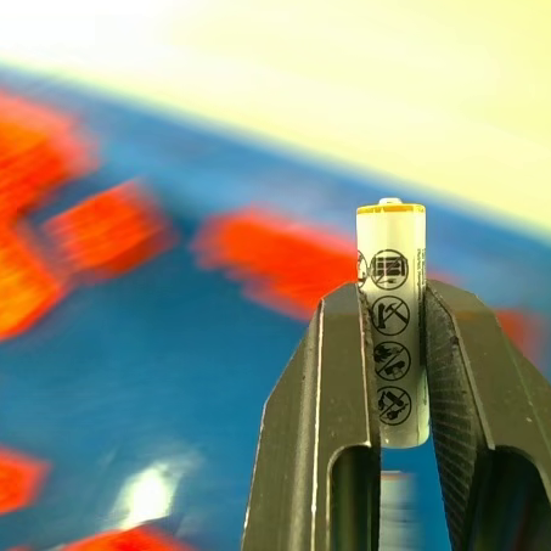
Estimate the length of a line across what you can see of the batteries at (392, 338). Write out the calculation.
True span ≈ 5.0 cm
Edge pixels: (391, 197), (394, 448)
Span in the image = √((394 - 391)² + (448 - 197)²) = 251 px
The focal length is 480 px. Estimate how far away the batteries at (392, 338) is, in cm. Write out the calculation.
Distance from the camera = focal length · true span / span in the image = 480 · 5.0 / 251 = 9.6 cm
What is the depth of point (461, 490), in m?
0.06
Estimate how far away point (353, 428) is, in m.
0.06
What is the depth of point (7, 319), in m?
0.20
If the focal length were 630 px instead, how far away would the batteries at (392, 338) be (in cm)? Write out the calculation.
Distance from the camera = focal length · true span / span in the image = 630 · 5.0 / 251 = 12.5 cm
